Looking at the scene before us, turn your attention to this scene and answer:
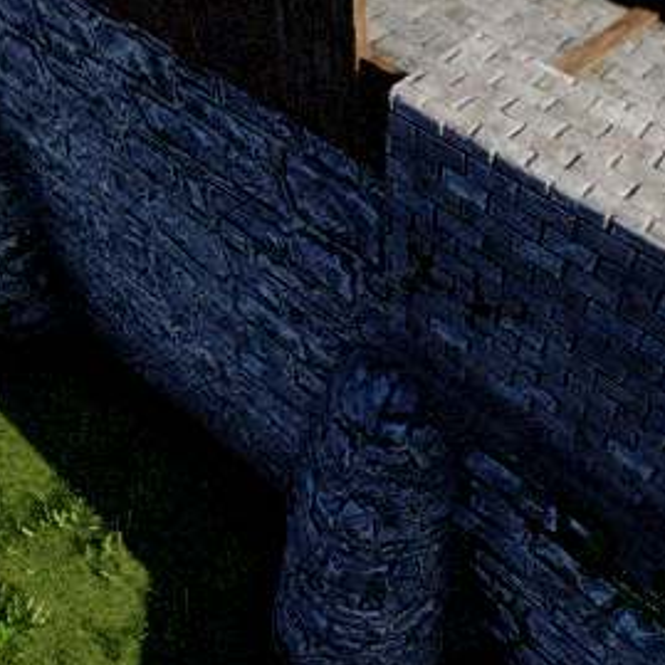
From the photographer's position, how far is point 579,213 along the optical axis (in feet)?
13.8

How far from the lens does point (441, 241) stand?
5.34 metres

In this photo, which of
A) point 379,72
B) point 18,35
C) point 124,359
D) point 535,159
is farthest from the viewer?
point 124,359

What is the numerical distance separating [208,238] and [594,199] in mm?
5967

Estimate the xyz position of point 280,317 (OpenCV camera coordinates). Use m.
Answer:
(-0.52, -0.22, 9.30)

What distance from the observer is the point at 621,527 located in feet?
19.8

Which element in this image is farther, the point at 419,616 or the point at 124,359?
the point at 124,359

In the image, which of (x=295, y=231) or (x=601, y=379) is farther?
(x=295, y=231)

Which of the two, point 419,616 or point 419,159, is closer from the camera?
point 419,159

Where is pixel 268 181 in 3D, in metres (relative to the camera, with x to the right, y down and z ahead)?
(-0.58, -1.45, 7.58)

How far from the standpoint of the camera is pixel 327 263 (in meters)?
7.74

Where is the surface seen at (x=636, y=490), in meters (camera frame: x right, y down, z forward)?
(2.12, 1.08, 5.49)

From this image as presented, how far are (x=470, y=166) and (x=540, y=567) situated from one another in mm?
5283

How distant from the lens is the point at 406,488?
8366mm

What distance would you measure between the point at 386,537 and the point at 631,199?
219 inches

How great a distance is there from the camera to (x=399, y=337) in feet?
21.7

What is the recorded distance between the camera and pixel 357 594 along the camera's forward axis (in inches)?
372

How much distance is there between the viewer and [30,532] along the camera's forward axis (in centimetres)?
1252

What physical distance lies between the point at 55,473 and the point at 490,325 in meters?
9.40

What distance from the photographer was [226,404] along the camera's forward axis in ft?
41.4

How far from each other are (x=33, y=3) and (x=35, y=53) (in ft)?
2.85

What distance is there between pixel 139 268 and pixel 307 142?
557cm

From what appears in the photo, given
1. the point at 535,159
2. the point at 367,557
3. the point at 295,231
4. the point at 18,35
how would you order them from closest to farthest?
1. the point at 535,159
2. the point at 295,231
3. the point at 367,557
4. the point at 18,35
